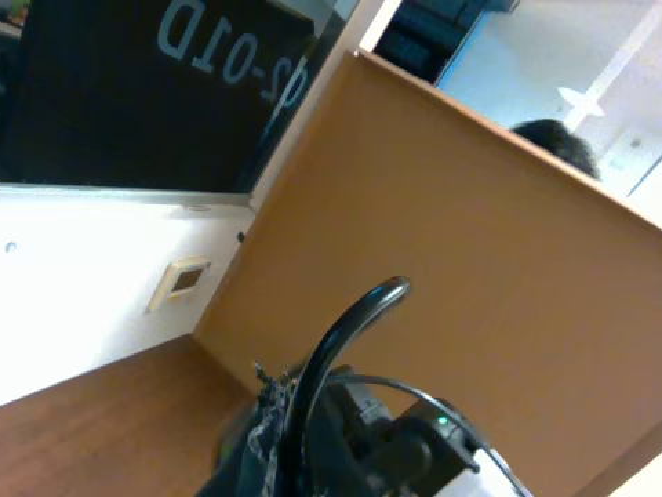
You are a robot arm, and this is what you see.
Between point (255, 192) and point (115, 465), the more distant from the lens is point (255, 192).
The camera sees point (439, 356) at a depth of 93.3 centimeters.
In this image, the depth of point (373, 119) is roughly 96.0 centimeters.
The distance from the camera to point (418, 282) comes out to 94.2 centimeters.
